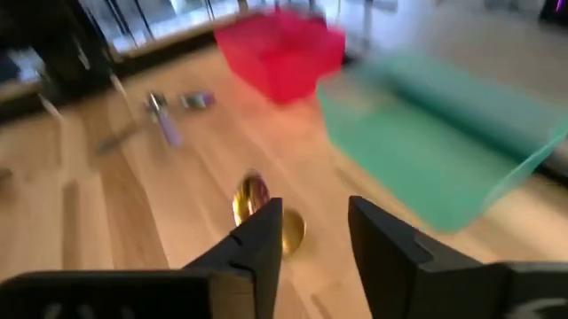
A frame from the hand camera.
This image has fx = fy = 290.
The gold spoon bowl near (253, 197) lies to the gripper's left.
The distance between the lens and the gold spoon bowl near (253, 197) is 26.1 cm.
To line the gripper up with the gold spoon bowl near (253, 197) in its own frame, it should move 4.4 cm to the left and 6.7 cm down.
